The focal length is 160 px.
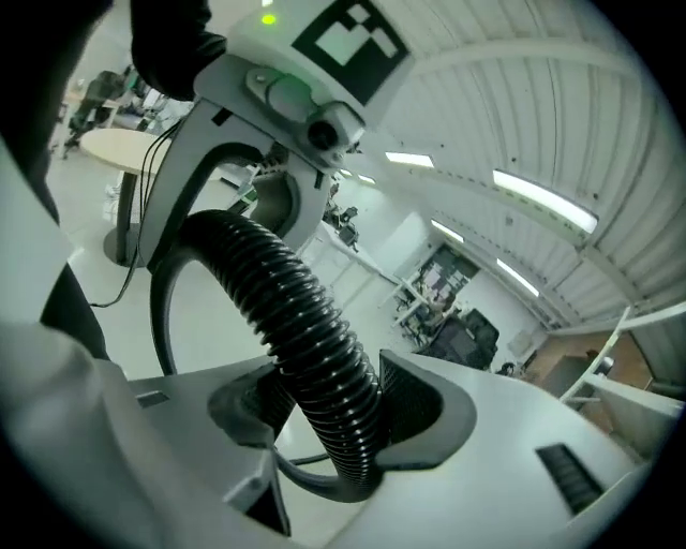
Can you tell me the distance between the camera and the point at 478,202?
8.065 feet

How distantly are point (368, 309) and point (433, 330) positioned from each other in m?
1.247

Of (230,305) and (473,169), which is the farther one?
(473,169)

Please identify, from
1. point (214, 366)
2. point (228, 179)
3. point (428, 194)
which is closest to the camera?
point (214, 366)

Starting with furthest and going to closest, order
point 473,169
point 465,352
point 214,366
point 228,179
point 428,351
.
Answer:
point 228,179
point 473,169
point 428,351
point 465,352
point 214,366

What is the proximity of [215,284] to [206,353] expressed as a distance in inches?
24.14

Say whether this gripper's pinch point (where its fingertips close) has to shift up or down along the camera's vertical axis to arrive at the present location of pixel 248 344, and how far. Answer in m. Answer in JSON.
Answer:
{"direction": "down", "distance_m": 0.466}

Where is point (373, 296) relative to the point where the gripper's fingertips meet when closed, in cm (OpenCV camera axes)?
(74.5, 50.3, 343.8)

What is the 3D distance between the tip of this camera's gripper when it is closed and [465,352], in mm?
1443

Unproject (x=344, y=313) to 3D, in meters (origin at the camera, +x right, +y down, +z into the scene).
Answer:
(0.058, 0.586, 2.211)

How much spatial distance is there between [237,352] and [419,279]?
301.4 centimetres

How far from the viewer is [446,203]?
354.3 cm

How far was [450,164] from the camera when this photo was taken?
7.287ft

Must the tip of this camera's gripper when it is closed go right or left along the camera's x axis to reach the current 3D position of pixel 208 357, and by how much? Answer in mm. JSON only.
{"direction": "left", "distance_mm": 785}

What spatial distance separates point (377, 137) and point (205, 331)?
4394 millimetres

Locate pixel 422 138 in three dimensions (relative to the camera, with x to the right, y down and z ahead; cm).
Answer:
(141.7, -228.3, 214.8)

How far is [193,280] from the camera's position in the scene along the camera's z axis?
3.372 ft

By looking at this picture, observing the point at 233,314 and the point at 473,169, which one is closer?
the point at 233,314

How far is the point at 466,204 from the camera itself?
285.0cm

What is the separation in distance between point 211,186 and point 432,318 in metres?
4.781

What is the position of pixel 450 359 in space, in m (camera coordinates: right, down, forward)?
(0.905, 0.725, 1.085)

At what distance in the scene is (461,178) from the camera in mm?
2300

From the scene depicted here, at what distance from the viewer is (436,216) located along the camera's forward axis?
14.929 feet

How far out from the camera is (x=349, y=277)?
3531 mm

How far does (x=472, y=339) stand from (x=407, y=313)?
1735 millimetres

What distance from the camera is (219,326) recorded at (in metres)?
0.944
